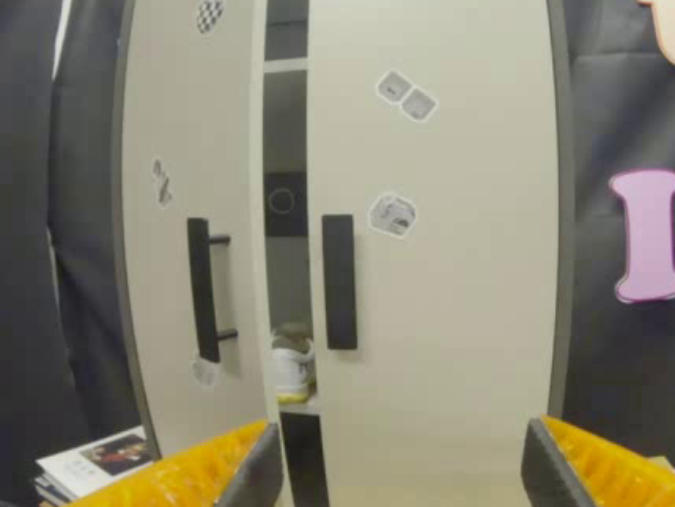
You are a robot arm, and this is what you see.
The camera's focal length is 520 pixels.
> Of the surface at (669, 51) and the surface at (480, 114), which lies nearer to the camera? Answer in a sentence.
That's the surface at (480, 114).
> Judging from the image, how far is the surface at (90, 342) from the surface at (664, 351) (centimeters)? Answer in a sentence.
The distance is about 141.3 cm.
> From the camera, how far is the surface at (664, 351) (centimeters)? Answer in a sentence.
I'd say 95.8 cm.
